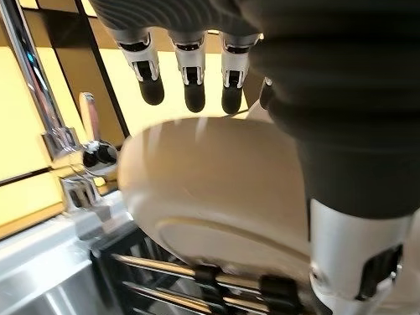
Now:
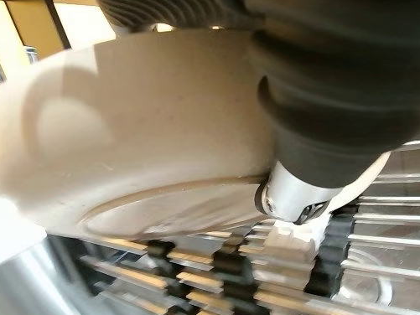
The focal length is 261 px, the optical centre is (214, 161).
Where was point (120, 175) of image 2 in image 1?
[199, 210]
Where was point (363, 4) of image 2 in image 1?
on the gripper
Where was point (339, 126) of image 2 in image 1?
on the gripper
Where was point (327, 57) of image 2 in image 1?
on the gripper
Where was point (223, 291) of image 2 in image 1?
out of view
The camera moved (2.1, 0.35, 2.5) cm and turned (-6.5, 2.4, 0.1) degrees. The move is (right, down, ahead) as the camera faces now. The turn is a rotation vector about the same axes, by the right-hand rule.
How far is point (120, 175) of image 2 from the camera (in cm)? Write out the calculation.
Match in image 1: (199, 210)
Lens distortion: small
With the camera's turn undone = (199, 210) rotated by (6.5, -2.4, -0.1) degrees = (188, 180)
Shift in x = 188 - 120 = 68 px
Pixels from centre = 188 - 214 = -26 px
Depth = (focal length * move right - pixels from centre * move ahead) / shift = (261 * 2.1 - (-26) * 2.5) / 68 = (548.1 - (-65)) / 68 = 613.1 / 68 = 9.0 cm
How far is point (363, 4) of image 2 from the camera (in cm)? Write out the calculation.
Match in image 1: it moves with the camera, so can't triangulate
Depth by eye ~ 4.3 cm
